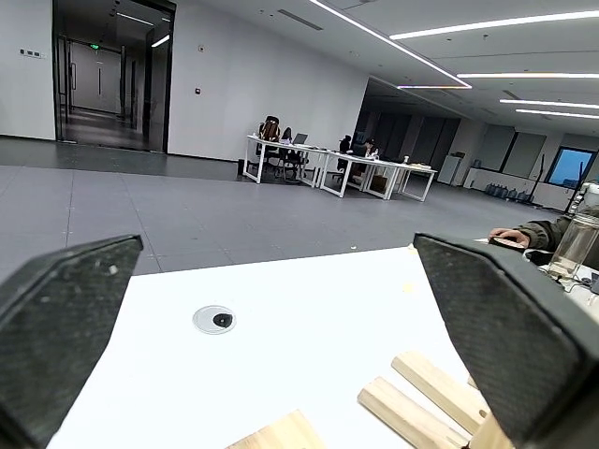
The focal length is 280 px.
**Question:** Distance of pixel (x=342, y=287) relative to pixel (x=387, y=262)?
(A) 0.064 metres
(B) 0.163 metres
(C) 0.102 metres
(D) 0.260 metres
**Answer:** (D) 0.260 metres

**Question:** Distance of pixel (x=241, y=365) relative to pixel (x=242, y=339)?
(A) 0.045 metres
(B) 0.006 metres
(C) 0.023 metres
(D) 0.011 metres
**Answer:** (A) 0.045 metres

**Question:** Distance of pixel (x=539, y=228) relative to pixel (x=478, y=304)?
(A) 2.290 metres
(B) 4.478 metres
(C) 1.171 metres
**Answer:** (C) 1.171 metres

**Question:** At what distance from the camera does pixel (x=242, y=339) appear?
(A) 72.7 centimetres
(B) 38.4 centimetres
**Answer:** (B) 38.4 centimetres

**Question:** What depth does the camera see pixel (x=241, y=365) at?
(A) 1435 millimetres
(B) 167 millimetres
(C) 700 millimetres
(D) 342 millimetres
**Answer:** (D) 342 millimetres

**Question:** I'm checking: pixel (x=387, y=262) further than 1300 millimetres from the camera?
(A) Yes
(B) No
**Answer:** (B) No

